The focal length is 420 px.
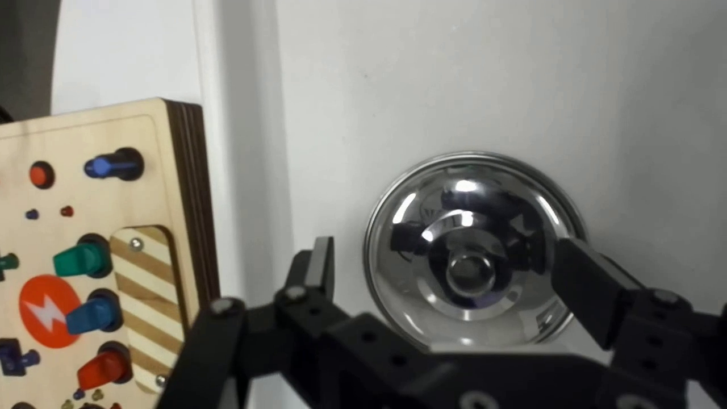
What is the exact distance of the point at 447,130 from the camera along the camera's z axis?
177 millimetres

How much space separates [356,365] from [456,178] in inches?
4.35

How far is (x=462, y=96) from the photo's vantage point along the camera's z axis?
0.569ft

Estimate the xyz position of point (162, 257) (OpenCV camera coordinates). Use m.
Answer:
(-0.094, 0.024, 0.195)

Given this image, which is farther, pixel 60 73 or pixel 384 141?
pixel 60 73

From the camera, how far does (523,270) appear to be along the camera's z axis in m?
0.177

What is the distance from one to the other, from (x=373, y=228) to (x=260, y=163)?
0.061 m

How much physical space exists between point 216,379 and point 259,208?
118 mm

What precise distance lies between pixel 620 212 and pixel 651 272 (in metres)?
0.027

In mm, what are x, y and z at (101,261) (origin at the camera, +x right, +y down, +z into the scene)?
(-129, 28, 206)

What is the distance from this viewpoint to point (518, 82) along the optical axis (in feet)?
0.548

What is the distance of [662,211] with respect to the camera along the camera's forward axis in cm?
16.1

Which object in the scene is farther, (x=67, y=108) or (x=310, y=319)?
(x=67, y=108)

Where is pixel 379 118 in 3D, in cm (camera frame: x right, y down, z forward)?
(0.7, -3.8, 18.4)

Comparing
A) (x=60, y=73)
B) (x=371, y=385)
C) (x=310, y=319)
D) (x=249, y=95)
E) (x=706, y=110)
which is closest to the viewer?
(x=371, y=385)

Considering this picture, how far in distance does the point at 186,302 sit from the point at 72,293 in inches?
2.63

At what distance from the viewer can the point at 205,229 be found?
0.673ft

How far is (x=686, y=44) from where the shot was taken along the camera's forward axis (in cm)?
15.0

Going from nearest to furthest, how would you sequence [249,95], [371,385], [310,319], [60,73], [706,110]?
1. [371,385]
2. [310,319]
3. [706,110]
4. [249,95]
5. [60,73]

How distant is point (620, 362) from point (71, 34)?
28.3 cm

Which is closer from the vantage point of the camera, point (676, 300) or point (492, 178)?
point (676, 300)

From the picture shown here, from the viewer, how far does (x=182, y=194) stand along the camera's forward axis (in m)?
0.192

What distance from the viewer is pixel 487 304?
7.21 inches
